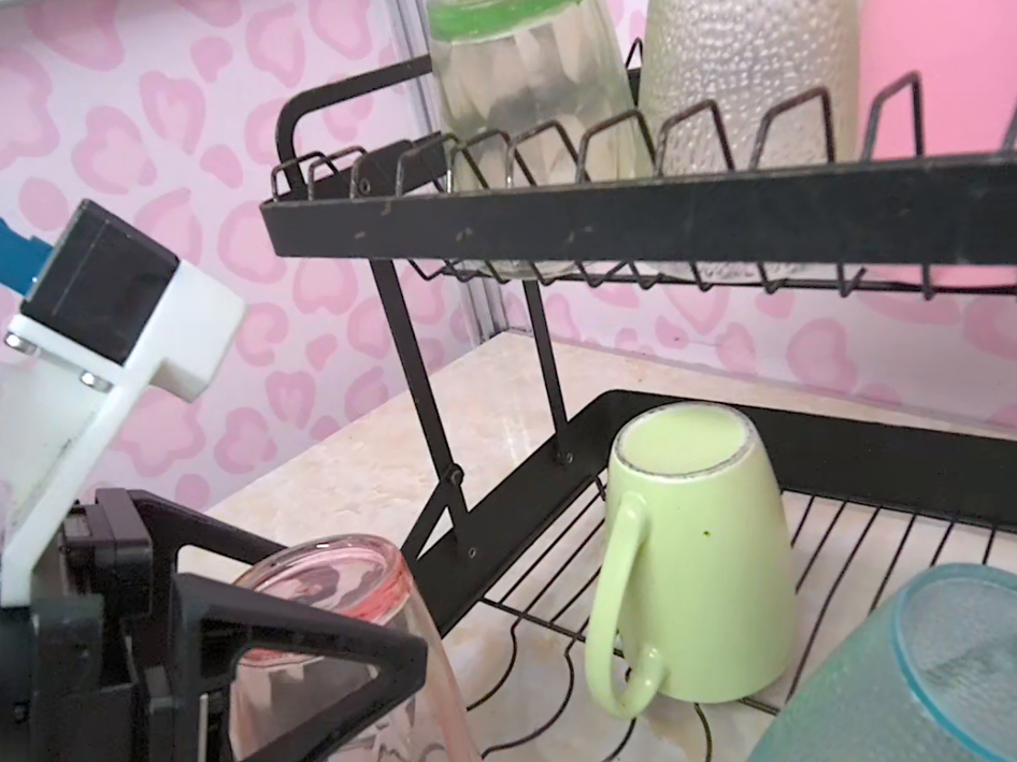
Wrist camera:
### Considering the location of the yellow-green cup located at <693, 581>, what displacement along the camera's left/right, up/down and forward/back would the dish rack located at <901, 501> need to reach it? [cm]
left by 13.7, then down by 2.4, then back by 10.1

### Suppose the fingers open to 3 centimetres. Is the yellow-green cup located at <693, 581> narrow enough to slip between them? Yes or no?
No

